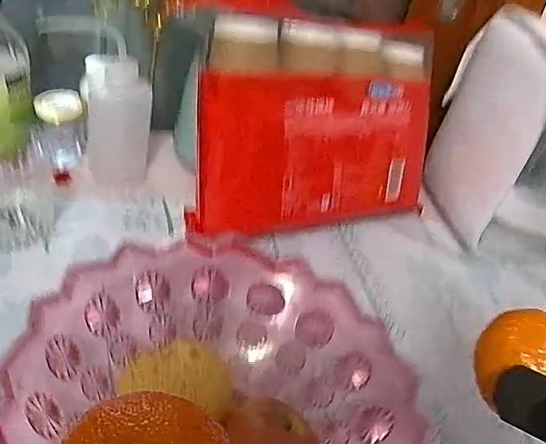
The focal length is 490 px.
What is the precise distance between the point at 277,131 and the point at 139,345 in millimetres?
214

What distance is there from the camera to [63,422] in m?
0.254

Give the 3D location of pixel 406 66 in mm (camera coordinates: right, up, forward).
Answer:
(150, 171, 495)

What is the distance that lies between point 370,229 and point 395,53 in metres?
0.198

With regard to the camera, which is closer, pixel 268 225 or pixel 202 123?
pixel 202 123

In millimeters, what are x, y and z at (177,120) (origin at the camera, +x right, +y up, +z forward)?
(-101, 117, 537)

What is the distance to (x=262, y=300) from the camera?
365 mm

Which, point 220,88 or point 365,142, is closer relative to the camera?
point 220,88

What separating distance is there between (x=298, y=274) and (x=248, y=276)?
0.123 feet

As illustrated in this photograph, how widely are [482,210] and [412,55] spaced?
186 mm

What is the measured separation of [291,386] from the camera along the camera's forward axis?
345 mm

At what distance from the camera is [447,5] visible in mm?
560

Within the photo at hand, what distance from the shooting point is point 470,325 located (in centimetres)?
48.6

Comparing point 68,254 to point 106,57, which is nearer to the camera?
point 68,254

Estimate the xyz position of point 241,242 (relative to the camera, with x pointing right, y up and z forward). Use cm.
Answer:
(-2.4, -1.6, 36.6)

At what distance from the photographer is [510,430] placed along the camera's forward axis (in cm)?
40.2

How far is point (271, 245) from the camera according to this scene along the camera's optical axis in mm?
476

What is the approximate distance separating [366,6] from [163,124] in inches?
12.08

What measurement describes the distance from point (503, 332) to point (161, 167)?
0.432m

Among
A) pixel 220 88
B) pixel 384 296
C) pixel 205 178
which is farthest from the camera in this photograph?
pixel 384 296

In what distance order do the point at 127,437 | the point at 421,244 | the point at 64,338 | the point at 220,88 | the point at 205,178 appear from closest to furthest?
the point at 127,437, the point at 64,338, the point at 220,88, the point at 205,178, the point at 421,244

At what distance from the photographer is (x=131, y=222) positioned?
0.448 m

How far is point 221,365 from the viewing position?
284 millimetres
